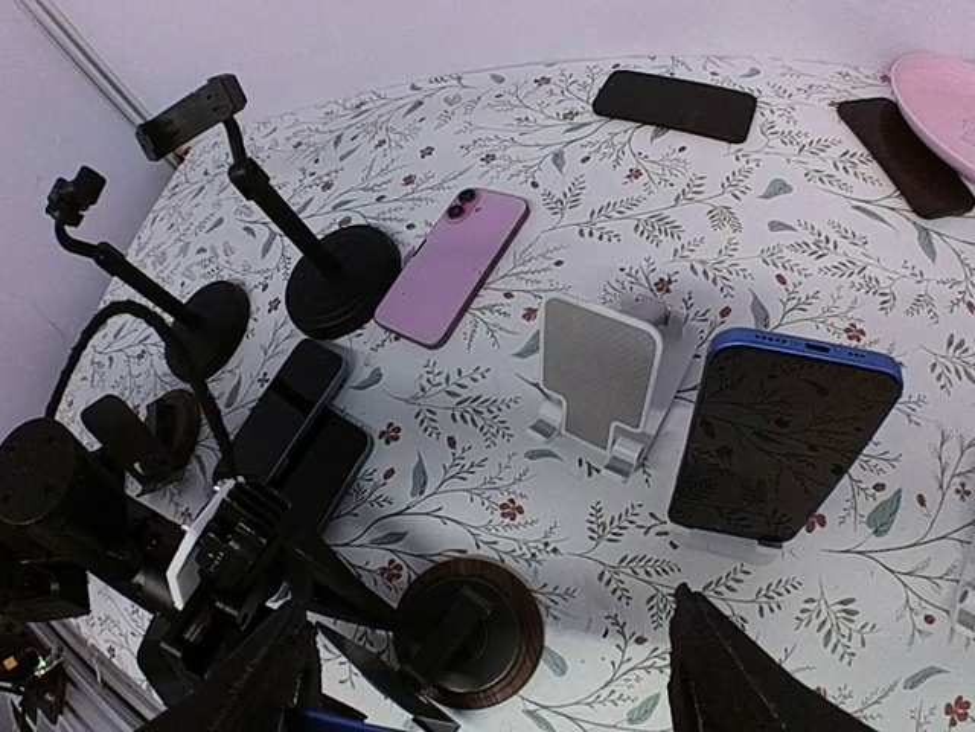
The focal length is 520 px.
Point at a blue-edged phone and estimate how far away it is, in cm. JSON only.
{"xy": [789, 407], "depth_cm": 15.8}
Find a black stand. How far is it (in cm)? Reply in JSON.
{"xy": [346, 270], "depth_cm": 42.1}
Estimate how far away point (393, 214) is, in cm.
46.1
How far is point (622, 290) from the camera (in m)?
0.352
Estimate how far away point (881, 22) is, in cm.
32.9
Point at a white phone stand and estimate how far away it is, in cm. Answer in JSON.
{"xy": [614, 366], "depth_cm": 24.7}
